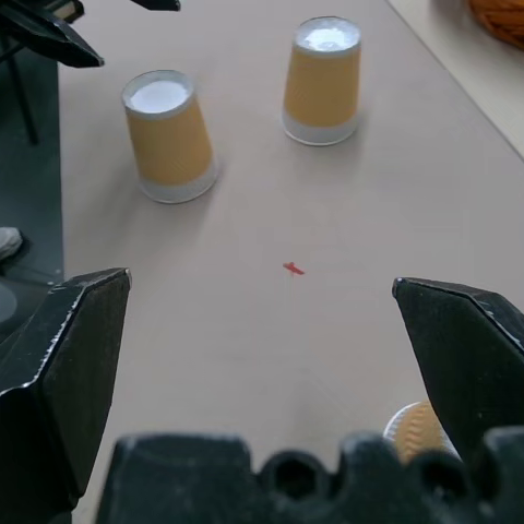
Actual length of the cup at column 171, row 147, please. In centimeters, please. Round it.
10 centimeters.
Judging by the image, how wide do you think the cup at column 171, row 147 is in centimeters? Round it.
6 centimeters.
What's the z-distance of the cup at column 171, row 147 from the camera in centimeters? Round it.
32 centimeters.
